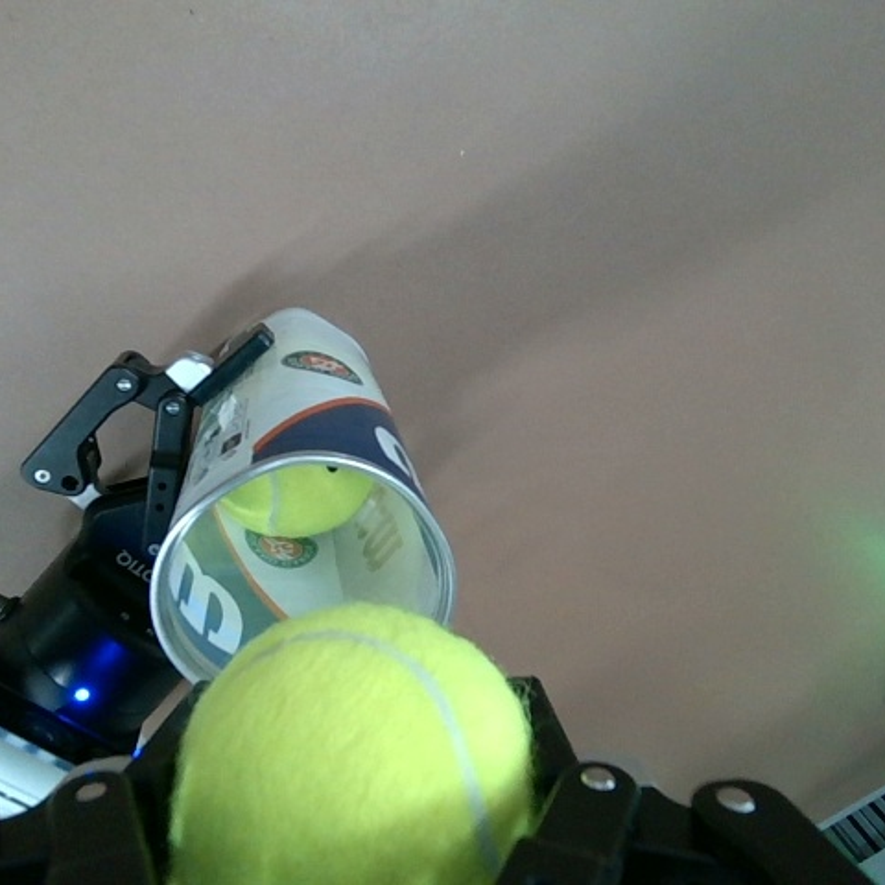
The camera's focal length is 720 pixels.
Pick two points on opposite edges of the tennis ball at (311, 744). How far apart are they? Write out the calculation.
Actual size ≈ 5.7 cm
Endpoints: (181, 744), (530, 744)
Size in pixels = 530 − 181 = 349 px
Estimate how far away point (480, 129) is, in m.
0.340
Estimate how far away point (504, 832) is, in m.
0.107
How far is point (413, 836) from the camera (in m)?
0.100
